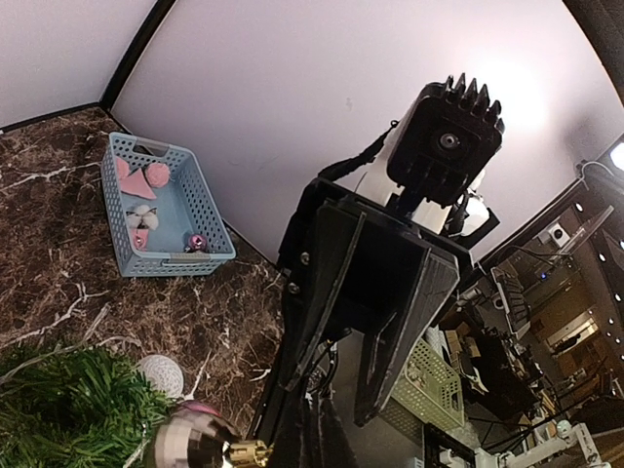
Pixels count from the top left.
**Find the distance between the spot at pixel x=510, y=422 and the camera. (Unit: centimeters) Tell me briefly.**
Approximately 291.5 centimetres.

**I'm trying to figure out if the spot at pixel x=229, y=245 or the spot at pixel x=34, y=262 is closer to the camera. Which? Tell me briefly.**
I'd say the spot at pixel x=34, y=262.

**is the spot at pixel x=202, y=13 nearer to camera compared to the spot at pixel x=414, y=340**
no

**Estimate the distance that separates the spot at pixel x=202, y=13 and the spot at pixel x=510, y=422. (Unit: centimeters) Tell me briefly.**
Somewhere around 437.0 centimetres.

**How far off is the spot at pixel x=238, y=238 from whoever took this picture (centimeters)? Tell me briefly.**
Estimated at 78.4 centimetres.

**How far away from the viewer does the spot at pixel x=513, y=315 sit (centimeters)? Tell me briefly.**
Somewhere near 71.5 centimetres.

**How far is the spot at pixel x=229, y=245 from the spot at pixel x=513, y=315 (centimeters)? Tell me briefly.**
About 69.9 centimetres apart.

